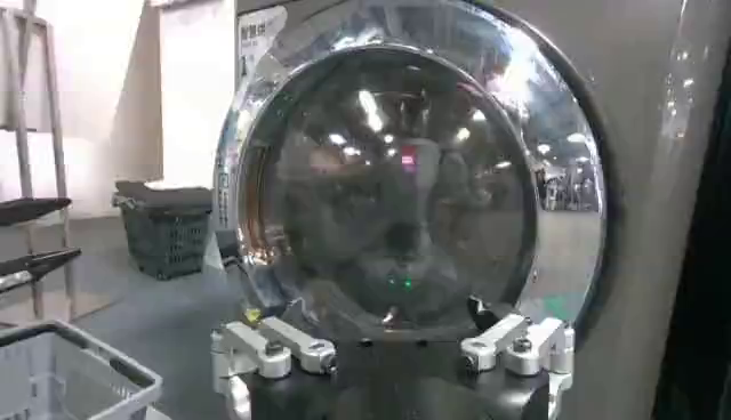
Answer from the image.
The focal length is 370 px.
Between the point at (77,207) and the point at (39,29), the nearer to the camera turns out to be the point at (39,29).
The distance from the point at (39,29) to the point at (77,207) is 0.7 m.
